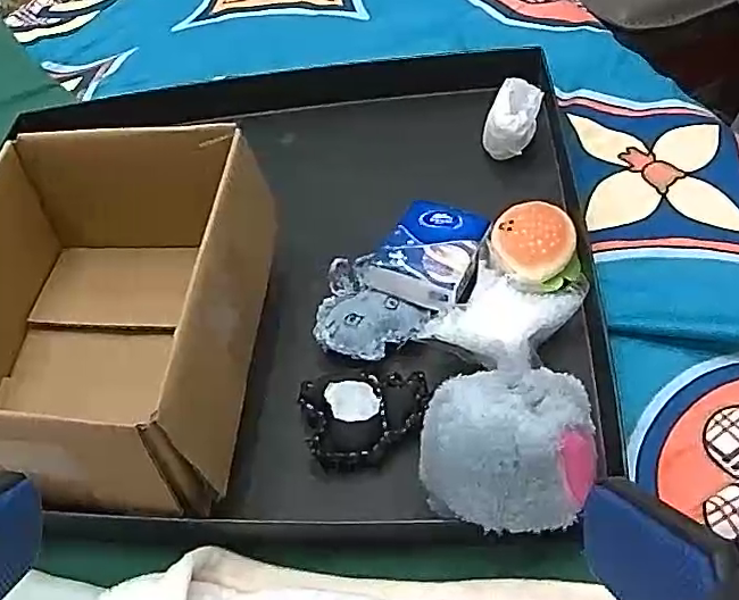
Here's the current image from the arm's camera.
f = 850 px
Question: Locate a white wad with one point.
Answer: x=497, y=318

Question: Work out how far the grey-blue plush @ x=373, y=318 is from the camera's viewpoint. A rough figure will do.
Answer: ~462 mm.

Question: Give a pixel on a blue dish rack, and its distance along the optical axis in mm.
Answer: Not in view.

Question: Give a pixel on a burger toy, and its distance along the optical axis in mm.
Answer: x=532, y=243, 469 mm

